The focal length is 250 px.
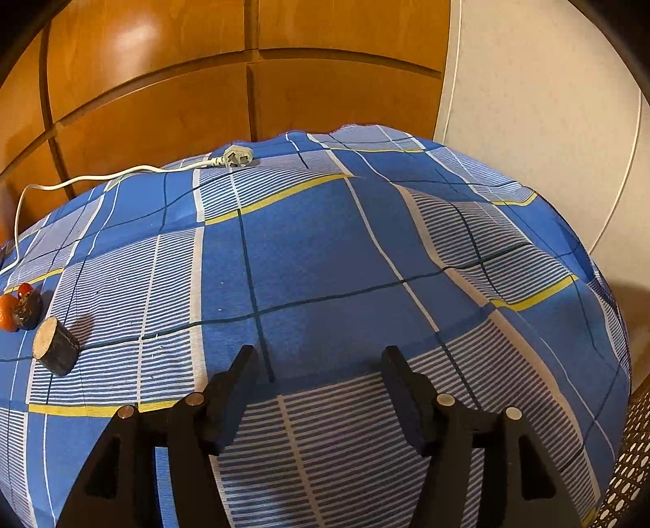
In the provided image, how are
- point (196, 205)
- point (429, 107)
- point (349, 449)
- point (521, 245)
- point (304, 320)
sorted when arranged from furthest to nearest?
point (429, 107), point (196, 205), point (521, 245), point (304, 320), point (349, 449)

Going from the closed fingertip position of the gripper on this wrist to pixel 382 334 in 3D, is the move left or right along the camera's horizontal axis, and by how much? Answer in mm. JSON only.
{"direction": "right", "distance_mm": 33}

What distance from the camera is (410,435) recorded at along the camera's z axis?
6.7 centimetres

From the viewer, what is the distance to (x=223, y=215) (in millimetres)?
207

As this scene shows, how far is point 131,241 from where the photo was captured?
18.4 cm

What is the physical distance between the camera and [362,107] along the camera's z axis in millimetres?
380

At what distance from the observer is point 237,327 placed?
133 millimetres

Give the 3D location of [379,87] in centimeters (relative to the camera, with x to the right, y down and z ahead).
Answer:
(11.2, -36.8, 35.5)

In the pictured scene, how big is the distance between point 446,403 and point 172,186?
0.952 feet

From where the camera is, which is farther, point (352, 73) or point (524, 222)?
point (352, 73)

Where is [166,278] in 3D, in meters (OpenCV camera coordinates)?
(-0.112, -0.003, 0.157)

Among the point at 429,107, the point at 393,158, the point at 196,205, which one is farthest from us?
the point at 429,107

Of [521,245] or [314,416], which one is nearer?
[314,416]

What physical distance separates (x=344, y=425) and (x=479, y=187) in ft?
1.157

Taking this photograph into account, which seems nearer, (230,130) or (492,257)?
(492,257)

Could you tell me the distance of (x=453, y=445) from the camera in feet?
0.166

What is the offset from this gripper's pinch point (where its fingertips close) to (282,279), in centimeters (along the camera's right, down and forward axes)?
(-2.5, -3.9, 2.9)

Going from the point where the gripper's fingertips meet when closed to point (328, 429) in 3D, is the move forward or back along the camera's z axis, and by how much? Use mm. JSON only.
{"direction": "back", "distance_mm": 31}

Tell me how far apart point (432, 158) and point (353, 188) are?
0.785ft

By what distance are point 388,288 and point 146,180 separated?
0.989ft

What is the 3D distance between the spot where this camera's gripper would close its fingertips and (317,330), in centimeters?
1.2

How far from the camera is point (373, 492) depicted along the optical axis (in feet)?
0.252

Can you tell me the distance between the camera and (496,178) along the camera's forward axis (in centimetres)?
30.8

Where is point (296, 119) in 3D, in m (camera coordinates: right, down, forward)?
(-0.041, -0.283, 0.364)

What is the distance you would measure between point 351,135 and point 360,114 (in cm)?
6.4

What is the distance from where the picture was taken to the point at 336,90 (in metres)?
0.342

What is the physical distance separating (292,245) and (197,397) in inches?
5.09
